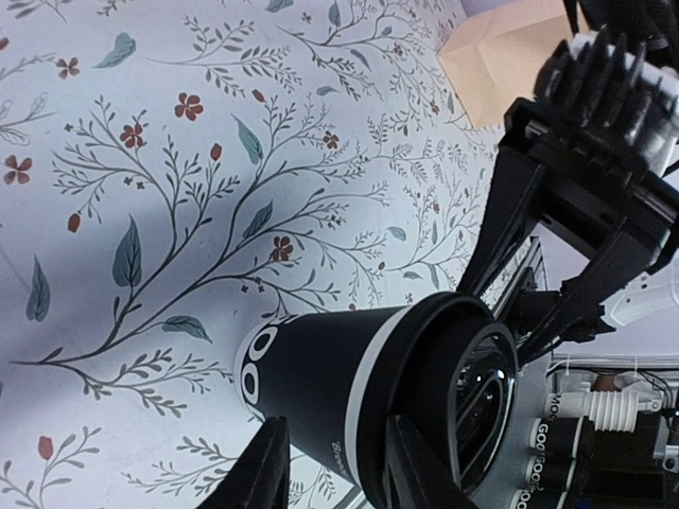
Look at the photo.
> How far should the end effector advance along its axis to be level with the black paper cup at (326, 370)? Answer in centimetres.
roughly 2.8 centimetres
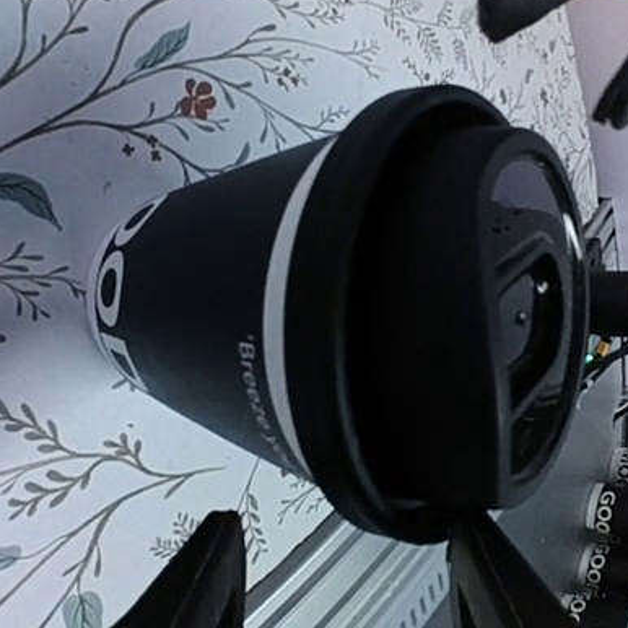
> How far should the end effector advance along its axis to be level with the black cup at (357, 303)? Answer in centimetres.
roughly 0.5 centimetres
